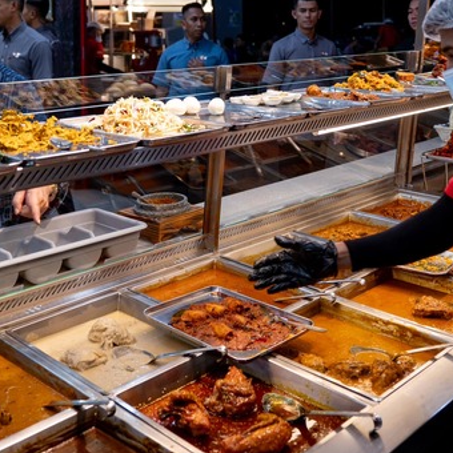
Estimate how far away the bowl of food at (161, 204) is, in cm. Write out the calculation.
Edges: (134, 204), (190, 204)
Real span ~ 25.0 cm
Span in pixels = 190 - 134 = 56 px
Focal length ~ 700 px
Depth = focal length * real span / span in pixels = 700 * 25.0 / 56 = 312.5 cm
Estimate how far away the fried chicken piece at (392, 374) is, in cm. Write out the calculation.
Edges: (370, 388), (412, 357)
Real span ~ 17.6 cm
Span in pixels = sqrt((412 - 370)**2 + (388 - 357)**2) = 52 px
Depth = focal length * real span / span in pixels = 700 * 17.6 / 52 = 236.9 cm
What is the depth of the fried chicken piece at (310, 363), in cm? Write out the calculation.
Edges: (297, 356), (326, 368)
Real span ~ 11.0 cm
Span in pixels = sqrt((326 - 297)**2 + (368 - 356)**2) = 31 px
Depth = focal length * real span / span in pixels = 700 * 11.0 / 31 = 248.4 cm
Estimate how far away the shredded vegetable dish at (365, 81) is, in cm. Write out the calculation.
Edges: (334, 85), (404, 88)
Real span ~ 35.9 cm
Span in pixels = sqrt((404 - 334)**2 + (88 - 85)**2) = 70 px
Depth = focal length * real span / span in pixels = 700 * 35.9 / 70 = 359.0 cm
